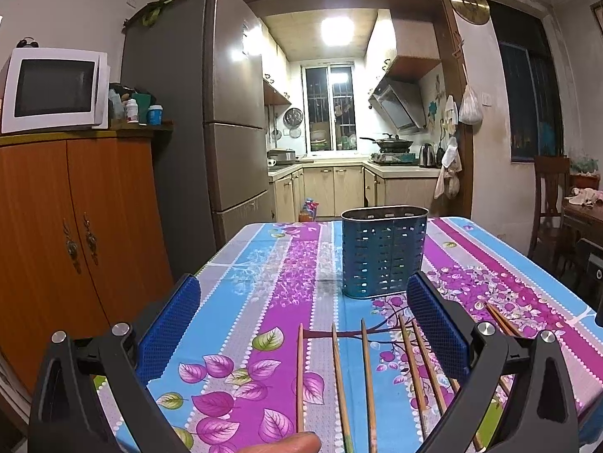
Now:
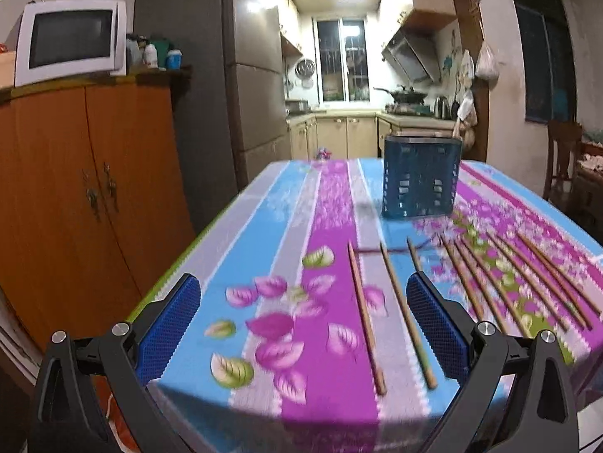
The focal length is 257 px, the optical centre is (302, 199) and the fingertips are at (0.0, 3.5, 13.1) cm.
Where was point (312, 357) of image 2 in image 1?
[244, 436]
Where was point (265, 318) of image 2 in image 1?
[209, 396]
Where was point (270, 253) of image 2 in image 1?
[224, 330]
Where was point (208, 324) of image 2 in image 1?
[161, 394]
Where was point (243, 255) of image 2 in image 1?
[201, 329]
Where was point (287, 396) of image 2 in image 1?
out of view
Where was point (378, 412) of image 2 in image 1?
out of view
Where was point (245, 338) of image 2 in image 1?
[189, 412]
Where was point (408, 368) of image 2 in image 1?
out of view
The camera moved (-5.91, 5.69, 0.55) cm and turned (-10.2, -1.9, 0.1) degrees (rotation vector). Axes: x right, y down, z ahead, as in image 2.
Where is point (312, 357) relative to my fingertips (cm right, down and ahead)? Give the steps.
In image 1: (244, 436)
Lens distortion: too large to triangulate
Depth by eye ≈ 20.1 cm
Right of the camera ≈ 0.9 cm
Down from the camera ≈ 14.3 cm
From the fingertips = (right, down, depth) − fingertips = (0.9, 14.3, 20.1) − (0.0, 3.5, 13.1) = (0.9, 10.8, 7.0) cm
Would the fingertips close on that exact spot? no
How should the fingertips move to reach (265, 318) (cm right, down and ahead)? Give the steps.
In image 1: (209, 396)
Lens distortion: too large to triangulate
Depth by eye ≈ 25.0 cm
Right of the camera ≈ -3.9 cm
Down from the camera ≈ 12.6 cm
From the fingertips = (right, down, depth) − fingertips = (-3.9, 12.6, 25.0) − (0.0, 3.5, 13.1) = (-3.9, 9.1, 11.9) cm
Would the fingertips close on that exact spot? no
